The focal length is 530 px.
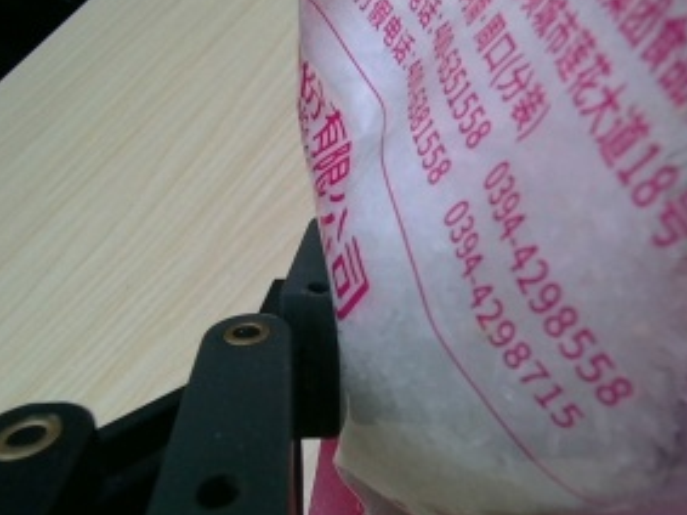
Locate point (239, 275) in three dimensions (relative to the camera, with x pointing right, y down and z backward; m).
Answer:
(-0.038, 0.007, -0.201)

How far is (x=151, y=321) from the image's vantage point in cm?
21.1

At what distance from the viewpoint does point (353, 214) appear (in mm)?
74

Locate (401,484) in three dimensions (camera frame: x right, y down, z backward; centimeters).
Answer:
(0.9, 3.3, -7.6)

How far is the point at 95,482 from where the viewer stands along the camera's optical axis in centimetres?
6.1

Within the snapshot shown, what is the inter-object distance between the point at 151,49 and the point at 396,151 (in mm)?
301

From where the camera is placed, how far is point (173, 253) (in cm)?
22.5

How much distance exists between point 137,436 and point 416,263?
1.56 inches

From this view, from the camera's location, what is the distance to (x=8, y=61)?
1.431 m

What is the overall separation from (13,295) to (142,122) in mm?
103

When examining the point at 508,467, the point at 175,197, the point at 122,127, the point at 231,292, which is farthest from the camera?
the point at 122,127

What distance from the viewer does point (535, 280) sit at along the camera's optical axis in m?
0.055

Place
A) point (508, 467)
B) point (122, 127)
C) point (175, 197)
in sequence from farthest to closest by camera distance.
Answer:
point (122, 127) > point (175, 197) > point (508, 467)

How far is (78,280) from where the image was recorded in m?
0.247

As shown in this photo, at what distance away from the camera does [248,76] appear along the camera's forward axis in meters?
0.262

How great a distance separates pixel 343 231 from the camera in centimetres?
7.5

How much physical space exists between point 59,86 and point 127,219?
0.166 m

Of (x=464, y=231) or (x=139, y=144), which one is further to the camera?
(x=139, y=144)

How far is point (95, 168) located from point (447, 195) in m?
0.265

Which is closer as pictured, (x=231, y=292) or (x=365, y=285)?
(x=365, y=285)

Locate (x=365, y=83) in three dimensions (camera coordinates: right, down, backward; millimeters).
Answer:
(3, -25, -76)

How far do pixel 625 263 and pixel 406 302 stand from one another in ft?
0.089
